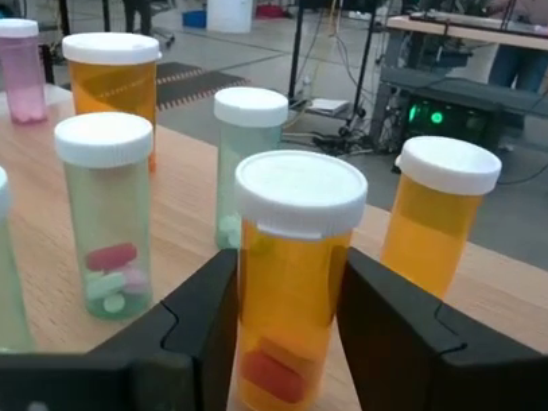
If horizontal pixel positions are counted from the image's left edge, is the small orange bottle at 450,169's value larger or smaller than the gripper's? Larger.
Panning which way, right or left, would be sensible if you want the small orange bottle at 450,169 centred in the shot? Right.
